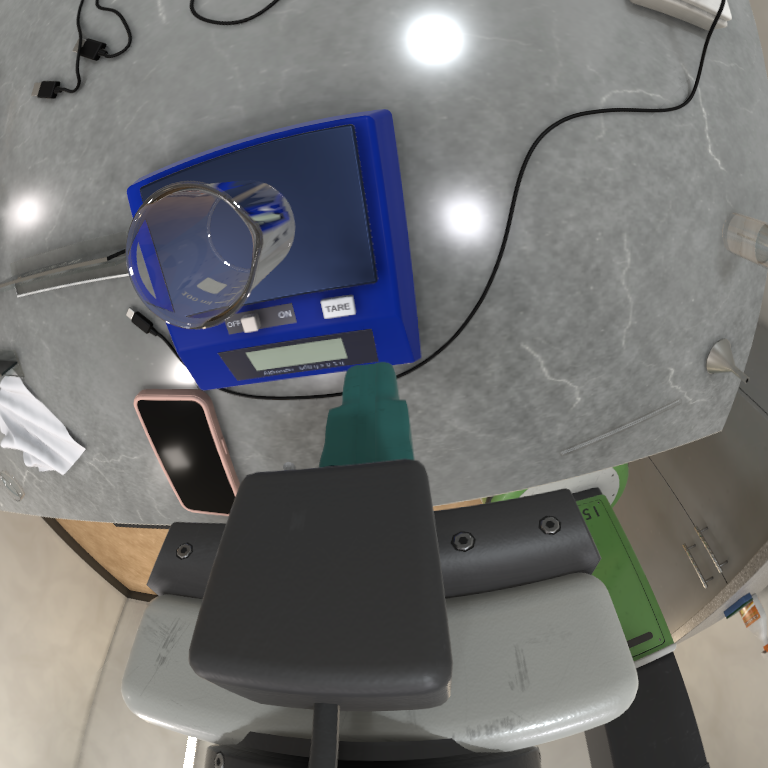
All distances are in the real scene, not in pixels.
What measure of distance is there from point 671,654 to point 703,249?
2.201ft

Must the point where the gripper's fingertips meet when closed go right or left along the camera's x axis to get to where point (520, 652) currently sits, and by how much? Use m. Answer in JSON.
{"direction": "right", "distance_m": 0.025}

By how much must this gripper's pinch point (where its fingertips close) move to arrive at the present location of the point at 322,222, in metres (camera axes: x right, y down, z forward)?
(-0.026, -0.083, 0.008)

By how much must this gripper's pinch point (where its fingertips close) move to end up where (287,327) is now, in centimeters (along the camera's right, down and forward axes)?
(-5.2, -3.6, 4.6)

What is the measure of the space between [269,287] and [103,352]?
20.1 centimetres

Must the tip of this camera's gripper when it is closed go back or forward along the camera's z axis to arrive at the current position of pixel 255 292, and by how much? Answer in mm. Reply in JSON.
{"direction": "forward", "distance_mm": 26}

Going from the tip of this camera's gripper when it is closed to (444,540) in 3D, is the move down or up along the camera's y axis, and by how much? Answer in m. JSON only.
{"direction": "down", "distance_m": 0.027}

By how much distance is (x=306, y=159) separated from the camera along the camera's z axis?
148 millimetres

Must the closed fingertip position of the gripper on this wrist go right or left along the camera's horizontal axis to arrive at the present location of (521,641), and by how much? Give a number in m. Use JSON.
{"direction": "right", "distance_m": 0.026}

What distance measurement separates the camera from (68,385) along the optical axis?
0.271 metres

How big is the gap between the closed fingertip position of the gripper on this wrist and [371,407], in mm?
35

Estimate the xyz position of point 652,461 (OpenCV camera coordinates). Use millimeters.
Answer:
(936, 270, 1006)

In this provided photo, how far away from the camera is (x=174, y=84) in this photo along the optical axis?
151mm

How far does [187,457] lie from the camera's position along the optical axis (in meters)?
0.303

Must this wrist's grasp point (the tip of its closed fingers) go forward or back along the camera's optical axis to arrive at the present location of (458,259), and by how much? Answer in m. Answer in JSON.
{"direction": "forward", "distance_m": 0.067}

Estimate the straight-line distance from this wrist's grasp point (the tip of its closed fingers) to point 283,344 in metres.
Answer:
0.084

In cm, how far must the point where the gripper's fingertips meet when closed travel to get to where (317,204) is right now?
9.5

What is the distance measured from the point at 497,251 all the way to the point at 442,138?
8.2cm

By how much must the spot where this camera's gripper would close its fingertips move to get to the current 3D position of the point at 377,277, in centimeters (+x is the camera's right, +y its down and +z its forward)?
(0.1, -5.9, 2.6)

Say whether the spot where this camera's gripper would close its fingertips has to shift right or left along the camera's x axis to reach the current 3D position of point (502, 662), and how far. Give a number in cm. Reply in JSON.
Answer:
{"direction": "right", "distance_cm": 2.2}
